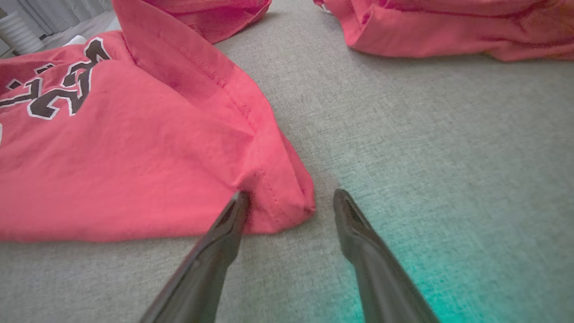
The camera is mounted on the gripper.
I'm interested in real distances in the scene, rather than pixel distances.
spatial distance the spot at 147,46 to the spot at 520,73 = 22.8 centimeters
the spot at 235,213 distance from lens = 9.2 centimeters
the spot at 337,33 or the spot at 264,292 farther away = the spot at 337,33
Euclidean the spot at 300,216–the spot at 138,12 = 16.0 centimeters
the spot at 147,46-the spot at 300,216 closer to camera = the spot at 300,216
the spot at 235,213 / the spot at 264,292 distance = 3.3 centimeters
